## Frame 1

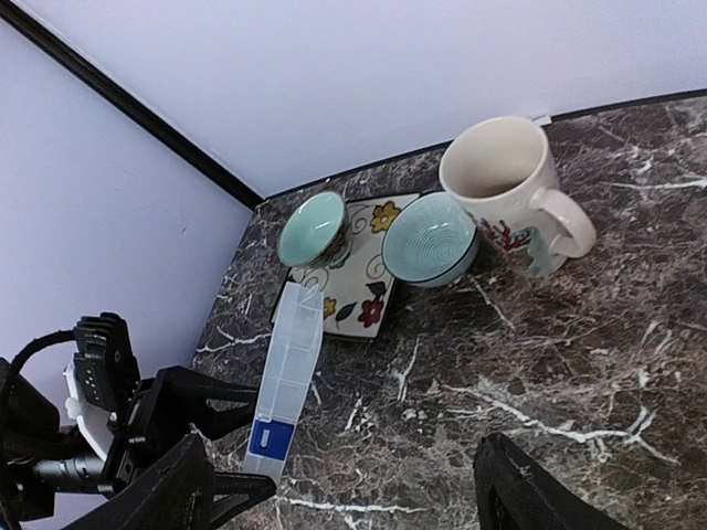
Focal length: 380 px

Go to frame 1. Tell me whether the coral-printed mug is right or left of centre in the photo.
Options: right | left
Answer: right
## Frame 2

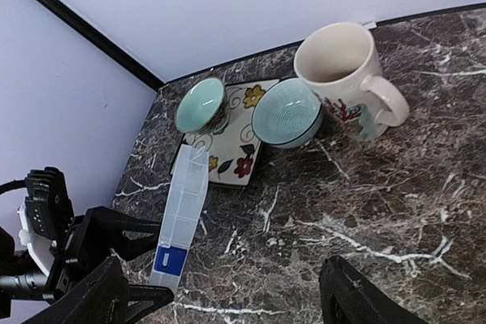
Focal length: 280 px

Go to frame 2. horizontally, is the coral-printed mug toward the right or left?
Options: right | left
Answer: right
